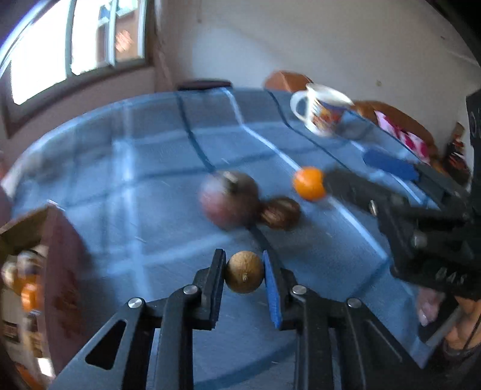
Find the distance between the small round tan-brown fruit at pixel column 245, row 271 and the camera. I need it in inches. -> 4.0 inches
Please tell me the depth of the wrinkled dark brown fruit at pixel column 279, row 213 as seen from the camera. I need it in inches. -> 6.0 inches
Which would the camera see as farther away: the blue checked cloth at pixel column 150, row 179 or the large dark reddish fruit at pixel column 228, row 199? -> the blue checked cloth
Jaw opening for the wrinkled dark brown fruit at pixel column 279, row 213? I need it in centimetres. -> 3.5 centimetres
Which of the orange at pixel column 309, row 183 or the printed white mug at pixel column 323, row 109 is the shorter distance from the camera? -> the orange
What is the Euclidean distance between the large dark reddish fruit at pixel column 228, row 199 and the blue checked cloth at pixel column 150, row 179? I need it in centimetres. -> 11.4 centimetres
